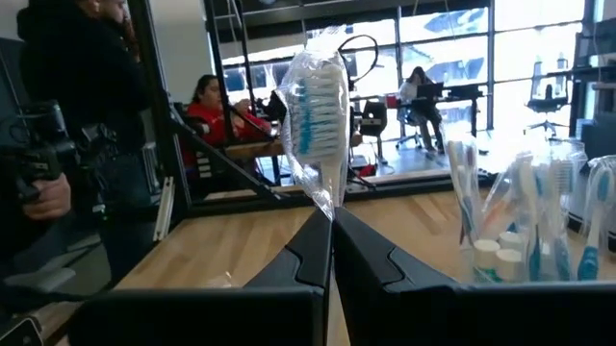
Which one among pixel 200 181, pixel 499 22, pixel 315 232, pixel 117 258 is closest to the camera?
pixel 315 232

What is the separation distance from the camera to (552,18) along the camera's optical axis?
367.0cm

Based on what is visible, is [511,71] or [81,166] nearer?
[81,166]

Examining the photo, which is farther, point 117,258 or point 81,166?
point 81,166

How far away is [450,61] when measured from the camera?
4099 mm

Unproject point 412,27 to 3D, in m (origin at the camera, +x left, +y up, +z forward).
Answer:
(-1.375, 1.855, 4.035)

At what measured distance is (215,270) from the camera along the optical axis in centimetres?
49.9

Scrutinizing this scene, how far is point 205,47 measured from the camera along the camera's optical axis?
3.387 metres

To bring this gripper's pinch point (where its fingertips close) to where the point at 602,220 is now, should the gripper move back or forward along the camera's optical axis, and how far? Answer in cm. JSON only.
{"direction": "forward", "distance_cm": 13.4}

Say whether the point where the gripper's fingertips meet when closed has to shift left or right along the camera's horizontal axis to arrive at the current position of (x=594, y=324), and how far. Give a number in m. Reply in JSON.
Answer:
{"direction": "right", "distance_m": 0.022}

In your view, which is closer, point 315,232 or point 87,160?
point 315,232

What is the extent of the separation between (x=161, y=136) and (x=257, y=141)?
1.118 metres

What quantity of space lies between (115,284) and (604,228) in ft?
1.996

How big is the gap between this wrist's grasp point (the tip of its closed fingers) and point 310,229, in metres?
0.026

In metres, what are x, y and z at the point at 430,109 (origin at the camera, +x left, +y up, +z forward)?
(-1.509, 0.742, 3.789)

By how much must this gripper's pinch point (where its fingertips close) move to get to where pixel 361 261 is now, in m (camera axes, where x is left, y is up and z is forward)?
(-0.002, -0.003, -0.037)

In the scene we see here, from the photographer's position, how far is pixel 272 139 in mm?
1808

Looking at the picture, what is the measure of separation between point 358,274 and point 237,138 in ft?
6.222

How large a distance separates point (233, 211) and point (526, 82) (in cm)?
448.6

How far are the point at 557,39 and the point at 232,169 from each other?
4.611 meters

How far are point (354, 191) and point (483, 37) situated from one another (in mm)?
4263

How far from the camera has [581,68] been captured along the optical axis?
10.916 feet

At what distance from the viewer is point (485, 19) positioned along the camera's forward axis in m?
3.912

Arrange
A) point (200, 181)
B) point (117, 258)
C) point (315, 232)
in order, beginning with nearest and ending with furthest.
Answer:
point (315, 232) → point (117, 258) → point (200, 181)

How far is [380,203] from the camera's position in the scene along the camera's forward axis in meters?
0.697

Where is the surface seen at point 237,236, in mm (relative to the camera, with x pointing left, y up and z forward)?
(136, -131, 612)

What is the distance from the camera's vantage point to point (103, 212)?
776mm
